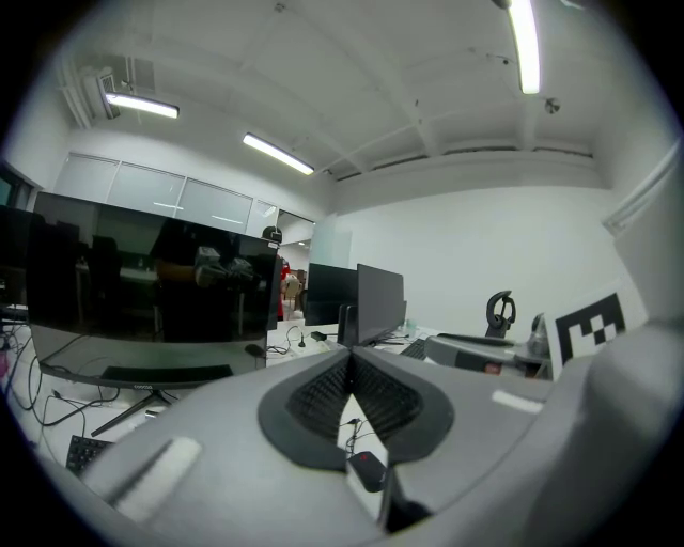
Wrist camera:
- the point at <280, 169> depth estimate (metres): 2.72
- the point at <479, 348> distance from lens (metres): 0.11
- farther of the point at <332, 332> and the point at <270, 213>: point at <270, 213>
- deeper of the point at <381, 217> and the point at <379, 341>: point at <381, 217>
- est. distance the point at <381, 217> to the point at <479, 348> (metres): 2.81
